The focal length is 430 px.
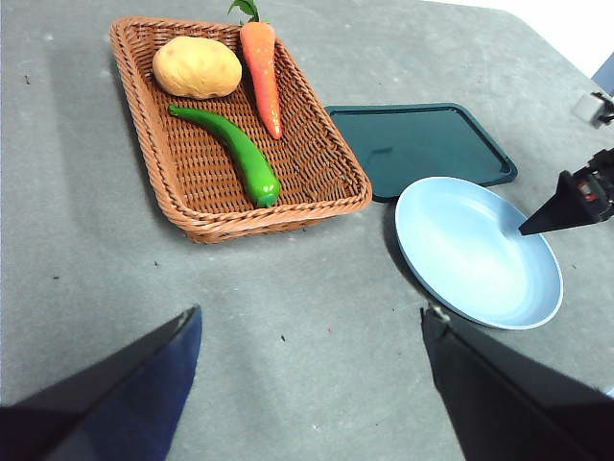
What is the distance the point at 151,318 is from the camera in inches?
13.27

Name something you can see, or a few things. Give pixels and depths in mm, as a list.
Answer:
- potato (196, 66): 452 mm
- pepper (236, 148): 427 mm
- wicker basket (325, 164): 448 mm
- dark tray (417, 144): 593 mm
- carrot (262, 66): 489 mm

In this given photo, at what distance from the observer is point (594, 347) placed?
1.528ft

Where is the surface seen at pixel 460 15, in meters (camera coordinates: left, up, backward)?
(-0.321, 0.471, -0.958)

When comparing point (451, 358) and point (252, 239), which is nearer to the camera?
point (451, 358)

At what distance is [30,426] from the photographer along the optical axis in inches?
2.45

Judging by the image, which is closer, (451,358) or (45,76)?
(451,358)

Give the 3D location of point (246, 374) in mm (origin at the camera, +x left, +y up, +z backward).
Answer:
(52, -109, -333)

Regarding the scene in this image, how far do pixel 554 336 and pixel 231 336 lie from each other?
1.100 ft

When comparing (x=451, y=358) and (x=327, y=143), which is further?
(x=327, y=143)

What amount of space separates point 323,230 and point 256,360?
0.157m

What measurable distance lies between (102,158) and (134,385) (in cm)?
38.0

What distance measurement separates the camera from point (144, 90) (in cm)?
42.0

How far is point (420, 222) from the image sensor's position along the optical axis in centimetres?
50.2

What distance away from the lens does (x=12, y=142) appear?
397mm

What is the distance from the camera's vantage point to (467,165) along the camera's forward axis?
0.599 metres

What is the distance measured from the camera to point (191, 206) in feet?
1.318

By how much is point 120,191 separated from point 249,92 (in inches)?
8.13
